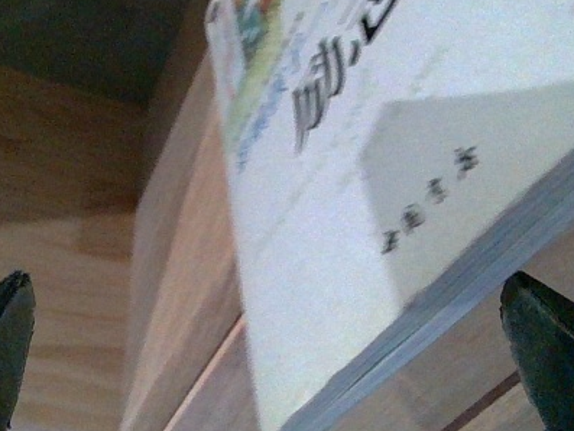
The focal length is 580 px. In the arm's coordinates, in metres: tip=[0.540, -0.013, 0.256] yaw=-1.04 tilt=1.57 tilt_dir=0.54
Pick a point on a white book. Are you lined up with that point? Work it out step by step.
White book: at (443, 13)
Where the gripper would land if it went straight down: (343, 316)
Gap right in the image ≈ 0.051 m
Gap up in the image ≈ 0.023 m
Image right, in the arm's axes = (cos(yaw), sin(yaw)) = (cos(-1.04), sin(-1.04)) = (0.506, -0.862)
Image up, in the arm's axes = (-sin(yaw), cos(yaw)) = (0.862, 0.506)
Move = gap right · image right + gap up · image up = 0.051 · (0.506, -0.862) + 0.023 · (0.862, 0.506) = (0.046, -0.032) m
New position = tip + move = (0.540, -0.013) + (0.046, -0.032) = (0.586, -0.045) m
Length of the move = √(0.046² + (-0.032)²) = 0.056 m
Lined up (within 0.02 m)? 0.056 ≥ 0.02, so no
